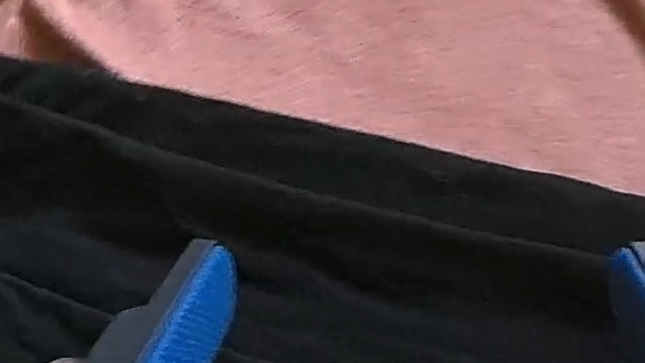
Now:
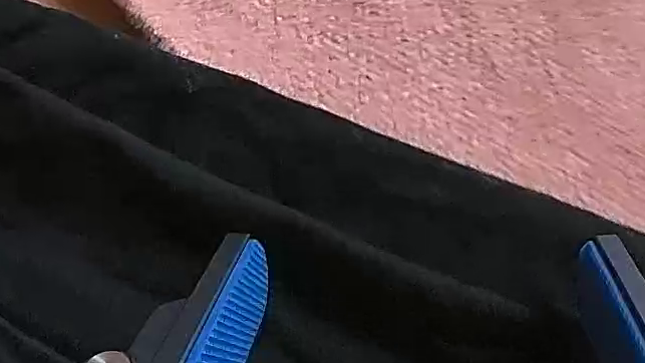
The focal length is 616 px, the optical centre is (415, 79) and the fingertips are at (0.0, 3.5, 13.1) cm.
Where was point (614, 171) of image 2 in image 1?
[443, 123]
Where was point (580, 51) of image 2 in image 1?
[406, 47]
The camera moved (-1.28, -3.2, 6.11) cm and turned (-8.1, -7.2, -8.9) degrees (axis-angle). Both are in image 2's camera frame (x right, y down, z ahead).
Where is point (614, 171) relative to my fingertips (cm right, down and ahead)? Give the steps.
Same point in image 1: (443, 123)
Lens distortion: small
With the camera's turn undone = (443, 123) rotated by (8.1, 7.2, 8.9) degrees = (521, 46)
Parallax in y = 46 − 171 = -125 px
Pixels from centre = 46 − 79 = -33 px
Depth = (focal length × move down − pixels from centre × move ahead) / parallax = (616 × (-3.2) − (-33) × 6.11) / (-125) = (-1971.2 − (-201.63)) / (-125) = -1769.57 / (-125) = 14.2 cm
Right of the camera ≈ 4.8 cm
Down from the camera ≈ 2.2 cm
From the fingertips = (right, down, depth) − fingertips = (4.8, 2.2, 14.2) − (0.0, 3.5, 13.1) = (4.8, -1.3, 1.1) cm
Would closing now pinch that exact spot? maybe
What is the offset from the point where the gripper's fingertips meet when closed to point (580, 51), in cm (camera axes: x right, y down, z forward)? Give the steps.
Same point in image 1: (406, 47)
Lens distortion: small
With the camera's turn undone = (406, 47) rotated by (8.1, 7.2, 8.9) degrees = (496, -37)
Parallax in y = -37 − 51 = -88 px
Pixels from centre = -37 − 79 = -116 px
Depth = (focal length × move down − pixels from centre × move ahead) / parallax = (616 × (-3.2) − (-116) × 6.11) / (-88) = (-1971.2 − (-708.76)) / (-88) = -1262.44 / (-88) = 14.3 cm
Right of the camera = (x − centre x) × depth / focal length = (580 − 415) × 14.3 / 616 = 3.8 cm
Down from the camera = (y − centre y) × depth / focal length = (51 − 79) × 14.3 / 616 = -0.7 cm
From the fingertips = (right, down, depth) − fingertips = (3.8, -0.7, 14.3) − (0.0, 3.5, 13.1) = (3.8, -4.2, 1.2) cm
Would closing now pinch that exact spot? no
